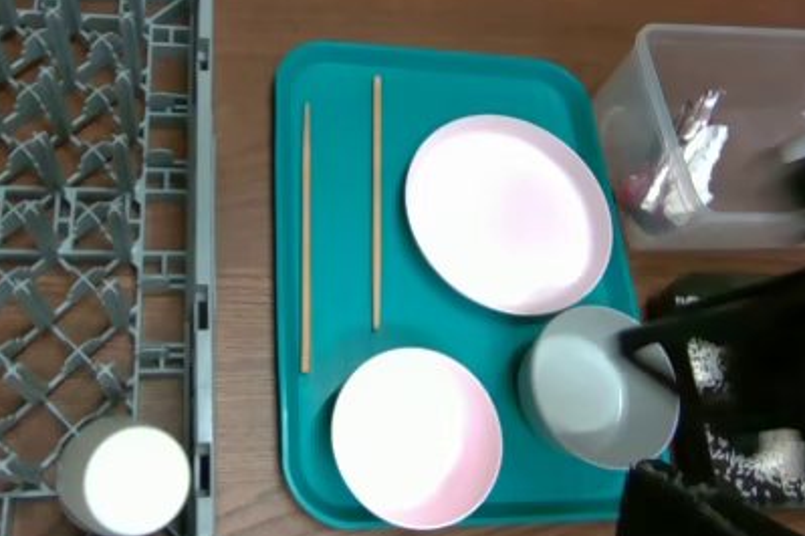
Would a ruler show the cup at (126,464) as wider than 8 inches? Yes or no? No.
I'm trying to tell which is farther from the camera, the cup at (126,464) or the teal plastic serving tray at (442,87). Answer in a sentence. The teal plastic serving tray is further.
